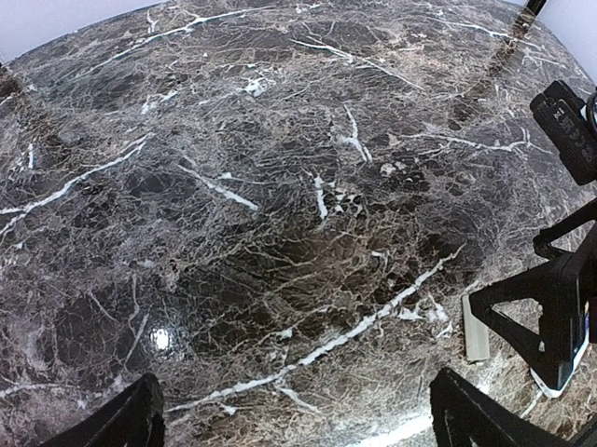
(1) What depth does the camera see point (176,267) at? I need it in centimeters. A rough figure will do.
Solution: 24 centimetres
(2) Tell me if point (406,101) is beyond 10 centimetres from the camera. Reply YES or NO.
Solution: YES
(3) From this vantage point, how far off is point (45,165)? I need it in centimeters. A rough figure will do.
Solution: 27 centimetres
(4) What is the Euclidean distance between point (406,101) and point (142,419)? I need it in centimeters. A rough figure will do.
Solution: 35 centimetres
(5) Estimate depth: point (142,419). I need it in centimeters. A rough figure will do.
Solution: 8 centimetres
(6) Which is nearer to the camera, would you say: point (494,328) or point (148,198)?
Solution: Point (494,328)
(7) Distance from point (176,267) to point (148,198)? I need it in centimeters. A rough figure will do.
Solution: 7 centimetres
